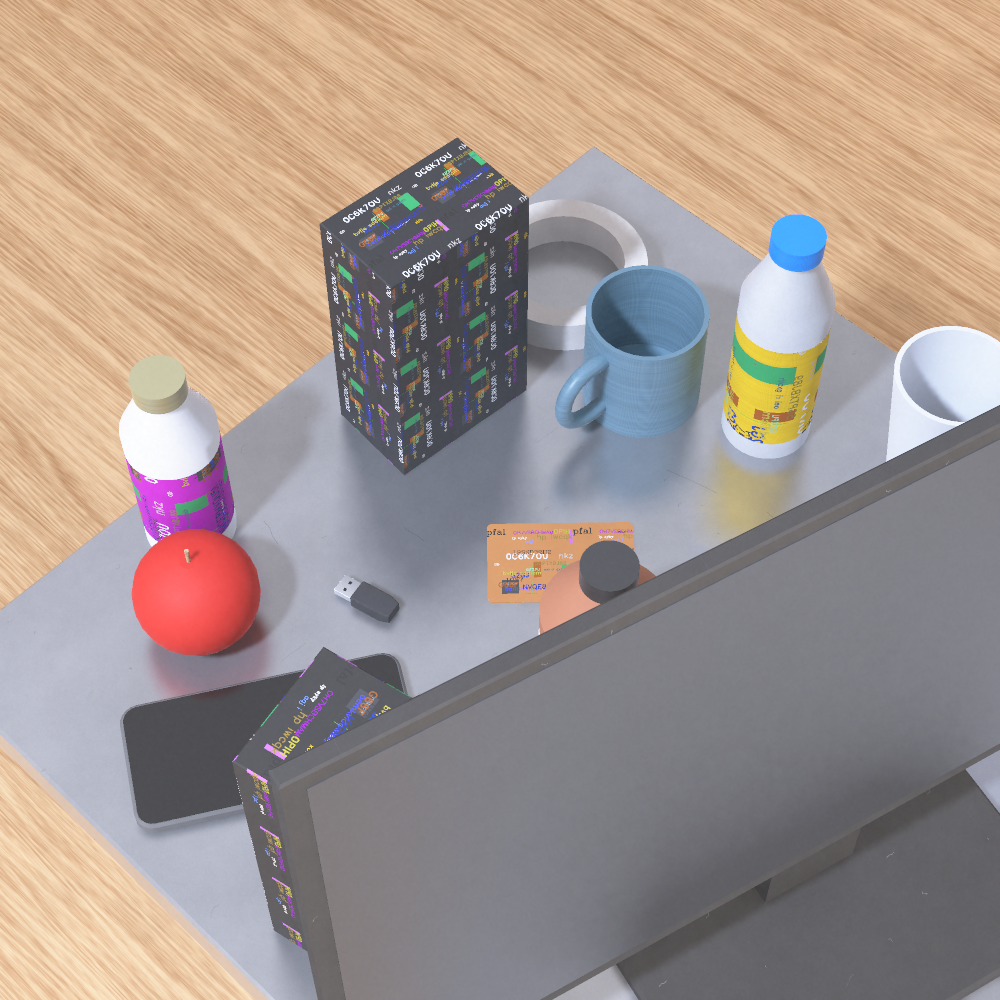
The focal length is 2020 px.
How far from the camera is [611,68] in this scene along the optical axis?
2423mm

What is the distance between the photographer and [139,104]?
94.14 inches

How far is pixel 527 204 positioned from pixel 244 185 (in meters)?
1.27

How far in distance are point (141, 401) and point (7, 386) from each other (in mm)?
1139

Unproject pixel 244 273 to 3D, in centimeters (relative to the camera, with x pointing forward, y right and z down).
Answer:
(224.3, -28.4, -25.2)

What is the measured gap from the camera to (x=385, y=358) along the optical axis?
1126 millimetres

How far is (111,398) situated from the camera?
2.15 m

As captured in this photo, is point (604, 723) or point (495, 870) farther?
point (495, 870)

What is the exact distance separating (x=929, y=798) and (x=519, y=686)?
468 millimetres

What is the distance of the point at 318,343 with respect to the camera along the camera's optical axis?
218.7 cm

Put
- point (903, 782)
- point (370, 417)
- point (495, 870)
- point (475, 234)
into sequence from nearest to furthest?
point (495, 870)
point (903, 782)
point (475, 234)
point (370, 417)

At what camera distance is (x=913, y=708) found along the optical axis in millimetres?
904

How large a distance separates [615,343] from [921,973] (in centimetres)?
43.2

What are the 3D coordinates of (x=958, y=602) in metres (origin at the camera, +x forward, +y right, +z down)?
(0.834, 0.189, 0.042)

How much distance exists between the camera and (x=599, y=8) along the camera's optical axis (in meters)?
2.48

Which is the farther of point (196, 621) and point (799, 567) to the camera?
point (196, 621)

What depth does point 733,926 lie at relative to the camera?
3.404 feet
